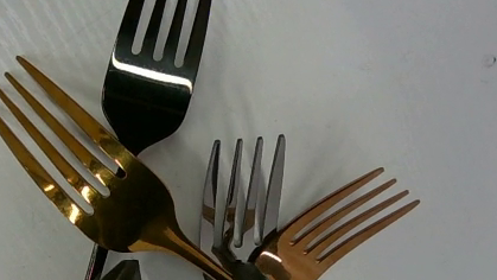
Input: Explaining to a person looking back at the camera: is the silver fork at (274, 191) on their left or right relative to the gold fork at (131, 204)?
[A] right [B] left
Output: [B]
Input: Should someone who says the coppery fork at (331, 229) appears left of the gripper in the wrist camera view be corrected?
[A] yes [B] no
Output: [A]
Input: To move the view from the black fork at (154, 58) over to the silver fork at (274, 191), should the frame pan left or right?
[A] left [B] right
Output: [B]
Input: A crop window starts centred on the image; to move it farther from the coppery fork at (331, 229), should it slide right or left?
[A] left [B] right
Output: [A]
